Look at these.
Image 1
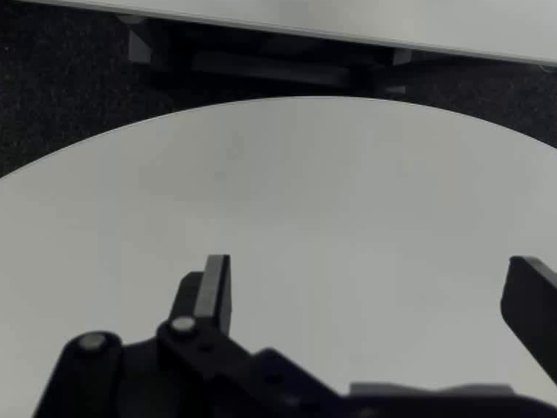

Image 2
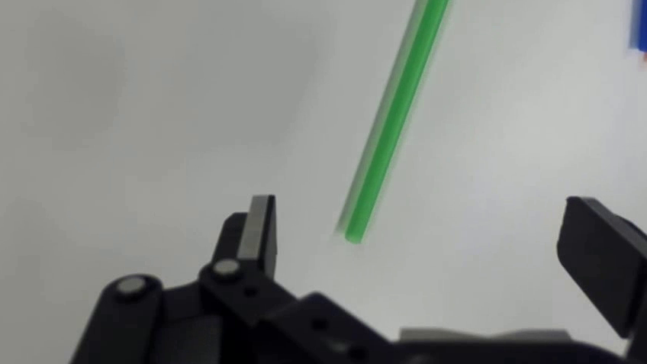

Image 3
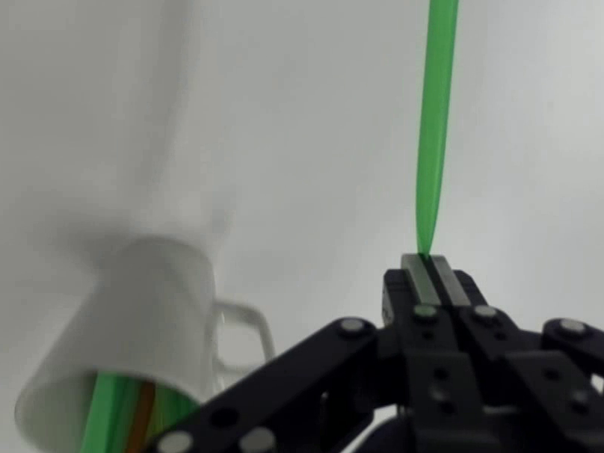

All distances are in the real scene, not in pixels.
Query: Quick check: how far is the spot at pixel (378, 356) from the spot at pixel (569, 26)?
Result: About 0.204 meters.
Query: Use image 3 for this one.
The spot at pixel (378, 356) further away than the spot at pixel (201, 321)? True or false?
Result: False.
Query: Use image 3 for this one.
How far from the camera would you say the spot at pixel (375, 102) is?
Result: About 0.256 meters.
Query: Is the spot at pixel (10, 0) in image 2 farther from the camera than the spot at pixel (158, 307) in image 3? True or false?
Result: False.
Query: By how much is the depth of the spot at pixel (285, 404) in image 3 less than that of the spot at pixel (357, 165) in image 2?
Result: 0.140 meters.
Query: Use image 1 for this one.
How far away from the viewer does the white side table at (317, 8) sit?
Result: About 0.425 meters.
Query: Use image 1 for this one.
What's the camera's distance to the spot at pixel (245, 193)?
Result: About 0.461 meters.
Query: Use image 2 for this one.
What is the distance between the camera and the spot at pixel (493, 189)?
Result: About 0.254 meters.
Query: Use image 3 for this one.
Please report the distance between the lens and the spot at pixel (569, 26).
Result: About 0.237 meters.
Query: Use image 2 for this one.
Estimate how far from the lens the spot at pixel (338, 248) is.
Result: About 0.249 meters.
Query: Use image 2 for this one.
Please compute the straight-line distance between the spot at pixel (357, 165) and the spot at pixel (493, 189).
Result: About 0.070 meters.
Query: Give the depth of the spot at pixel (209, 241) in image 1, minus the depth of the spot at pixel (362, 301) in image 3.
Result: 0.128 meters.
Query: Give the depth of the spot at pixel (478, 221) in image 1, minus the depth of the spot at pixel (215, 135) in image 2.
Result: 0.281 meters.
